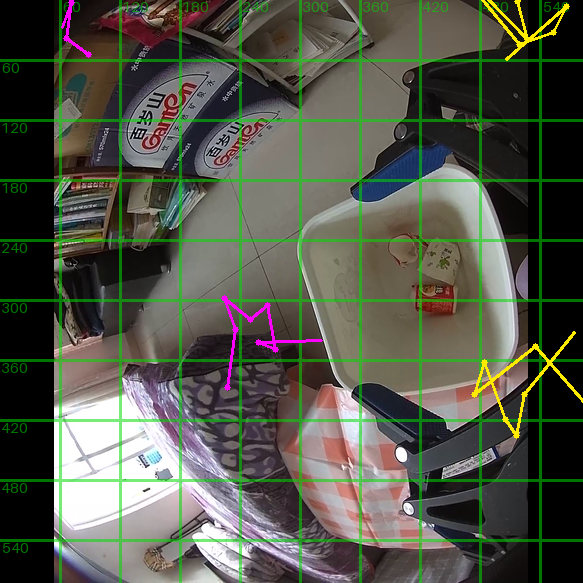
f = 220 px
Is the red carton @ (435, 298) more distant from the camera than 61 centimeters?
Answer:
Nope.
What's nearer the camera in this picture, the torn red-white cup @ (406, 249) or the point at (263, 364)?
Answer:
The torn red-white cup @ (406, 249).
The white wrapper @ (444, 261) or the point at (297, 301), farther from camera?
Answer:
The point at (297, 301).
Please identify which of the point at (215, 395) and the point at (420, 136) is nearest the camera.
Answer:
The point at (420, 136).
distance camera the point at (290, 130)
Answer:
51.1 centimeters.
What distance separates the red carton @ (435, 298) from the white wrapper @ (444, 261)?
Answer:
7.1 centimeters.
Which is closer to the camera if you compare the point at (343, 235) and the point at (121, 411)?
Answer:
The point at (343, 235).
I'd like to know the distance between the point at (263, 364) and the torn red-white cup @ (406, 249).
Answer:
35.5 centimeters.
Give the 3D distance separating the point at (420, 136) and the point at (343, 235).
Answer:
25.7 centimeters.
